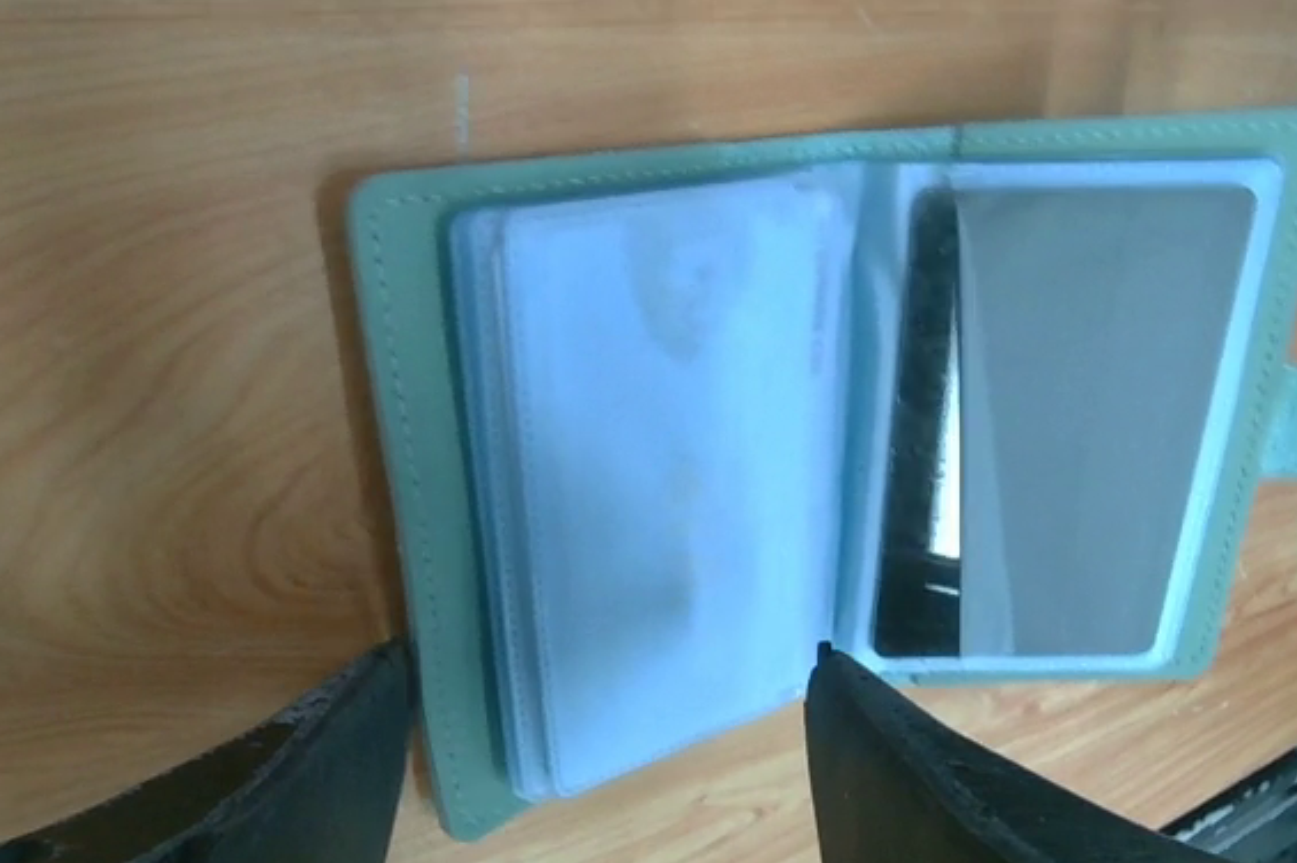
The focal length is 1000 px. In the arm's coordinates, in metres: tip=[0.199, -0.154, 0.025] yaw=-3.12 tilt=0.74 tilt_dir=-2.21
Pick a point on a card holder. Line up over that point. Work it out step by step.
Card holder: pixel (655, 460)
Spot straight below the gripper: (585, 651)
Error right in the picture ≈ 0.011 m
Error up in the picture ≈ 0.030 m
Picture right, in the arm's axes = (cos(yaw), sin(yaw)) = (cos(-3.12), sin(-3.12)) = (-1.000, -0.022)
Picture up, in the arm's axes = (-sin(yaw), cos(yaw)) = (0.022, -1.000)
Move = error right * picture right + error up * picture up = 0.011 * (-1.000, -0.022) + 0.030 * (0.022, -1.000) = (-0.010, -0.030) m
New position = tip + move = (0.199, -0.154) + (-0.010, -0.030) = (0.189, -0.184) m
Length of the move = sqrt((-0.010)^2 + (-0.030)^2) = 0.032 m
Already lined up (within 0.02 m)? 0.032 >= 0.02, so no
